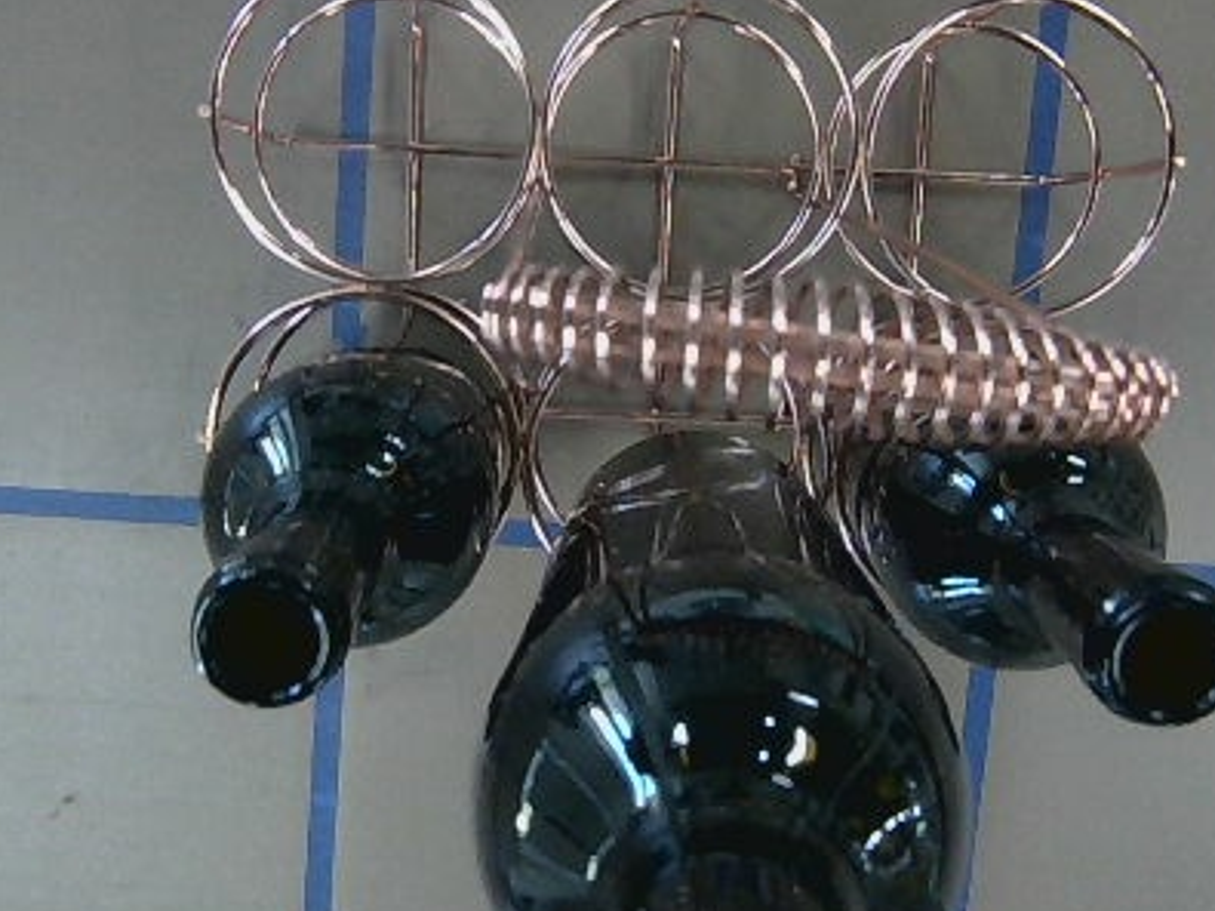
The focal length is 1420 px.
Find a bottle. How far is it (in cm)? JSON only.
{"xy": [352, 500], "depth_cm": 30.4}
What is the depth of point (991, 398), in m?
0.189
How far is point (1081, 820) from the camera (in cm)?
53.4
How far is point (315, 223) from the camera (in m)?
0.492
